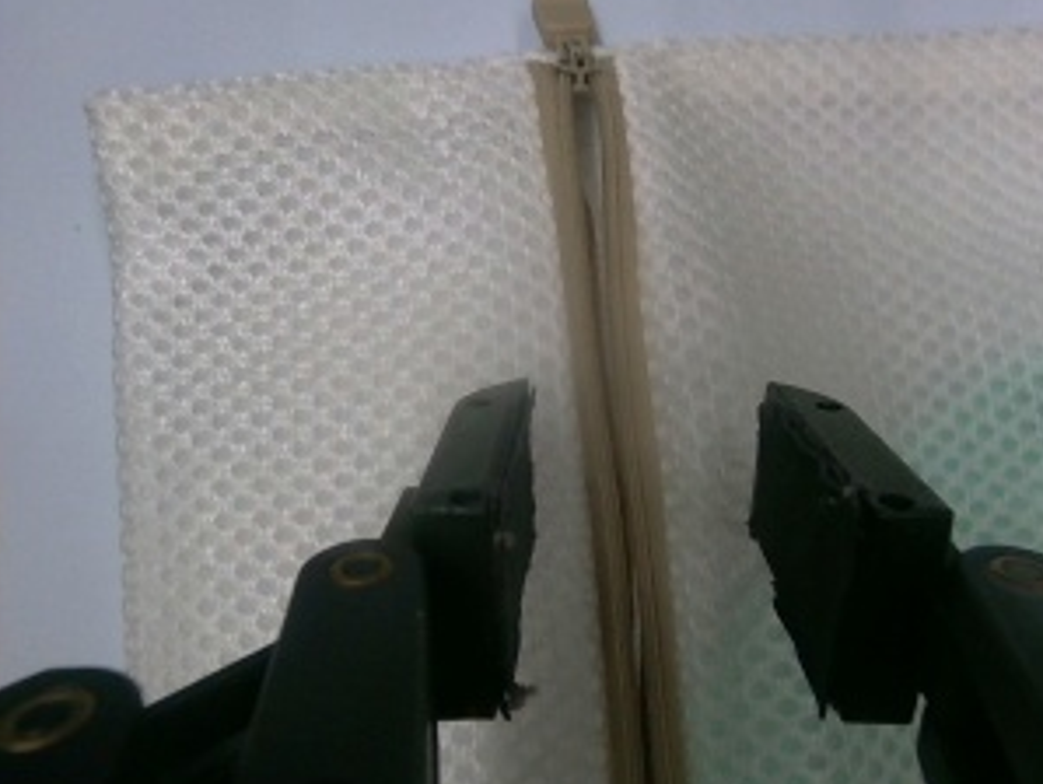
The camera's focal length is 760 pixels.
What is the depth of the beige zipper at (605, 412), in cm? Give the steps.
Real span ≈ 1.2 cm
Edges: (578, 416), (648, 408)
Span in pixels = √((648 - 578)² + (416 - 408)²) = 70 px
Distance from the camera = focal length · real span / span in pixels = 760 · 1.2 / 70 = 13.0 cm
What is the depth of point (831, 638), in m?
0.077
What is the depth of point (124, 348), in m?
0.126
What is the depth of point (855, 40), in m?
0.143
